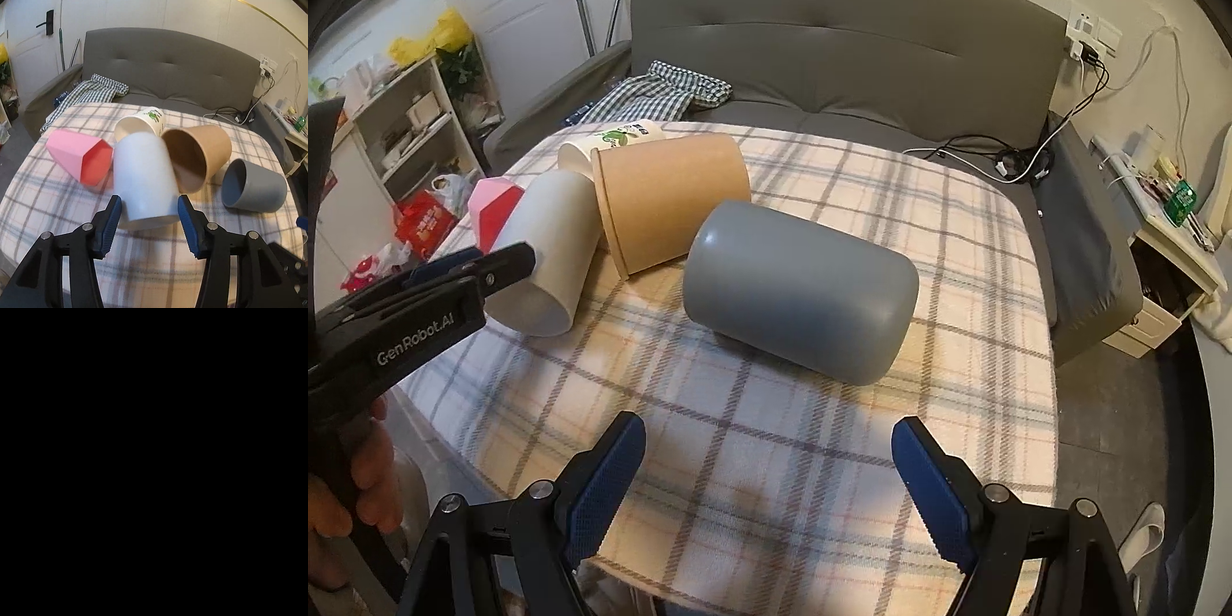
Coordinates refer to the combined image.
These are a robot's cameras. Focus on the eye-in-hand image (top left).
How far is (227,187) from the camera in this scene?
208 mm

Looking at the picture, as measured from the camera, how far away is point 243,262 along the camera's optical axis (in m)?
0.05

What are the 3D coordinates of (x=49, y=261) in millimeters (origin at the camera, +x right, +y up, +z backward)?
(-50, -51, -42)

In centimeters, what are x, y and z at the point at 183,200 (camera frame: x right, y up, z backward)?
(2.2, -3.5, -10.6)

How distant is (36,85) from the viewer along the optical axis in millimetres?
1007

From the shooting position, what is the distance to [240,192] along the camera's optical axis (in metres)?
0.20

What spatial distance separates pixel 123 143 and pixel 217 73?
851 mm

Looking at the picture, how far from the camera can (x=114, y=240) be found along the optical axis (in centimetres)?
14.5

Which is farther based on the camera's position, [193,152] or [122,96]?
[122,96]

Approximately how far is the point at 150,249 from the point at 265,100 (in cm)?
129.2

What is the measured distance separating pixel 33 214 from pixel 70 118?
23.3cm

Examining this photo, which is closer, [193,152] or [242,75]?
[193,152]

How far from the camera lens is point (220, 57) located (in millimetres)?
660

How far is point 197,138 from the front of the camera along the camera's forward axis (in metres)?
0.15

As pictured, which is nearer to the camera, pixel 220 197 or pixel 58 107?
pixel 220 197

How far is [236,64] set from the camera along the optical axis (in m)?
0.66

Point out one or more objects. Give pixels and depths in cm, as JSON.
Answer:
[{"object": "brown paper cup", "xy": [197, 154], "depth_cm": 23.7}, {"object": "pink faceted cup", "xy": [79, 154], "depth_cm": 15.2}, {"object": "white paper cup", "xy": [145, 123], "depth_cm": 20.1}, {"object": "grey cup", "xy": [254, 187], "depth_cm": 14.9}, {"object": "plaid cloth", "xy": [36, 189], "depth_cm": 16.6}]

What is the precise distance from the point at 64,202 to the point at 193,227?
173 mm
